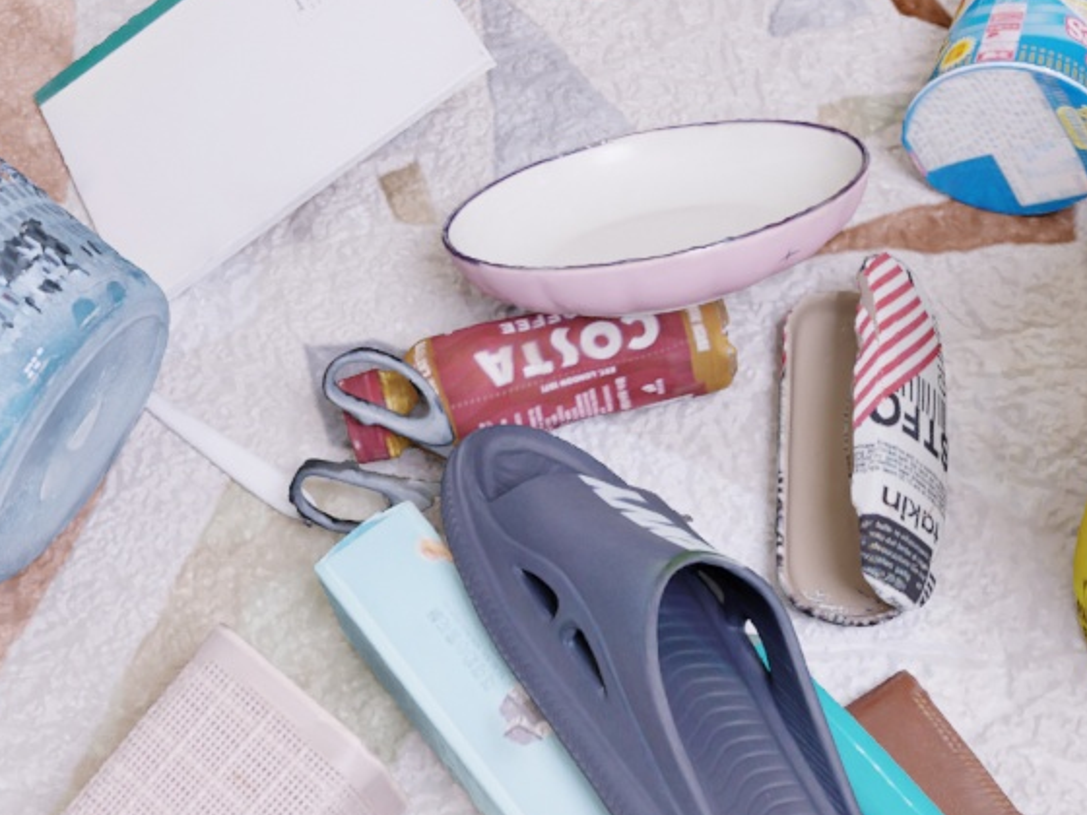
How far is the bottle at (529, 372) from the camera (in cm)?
79.9
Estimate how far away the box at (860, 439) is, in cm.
78.1
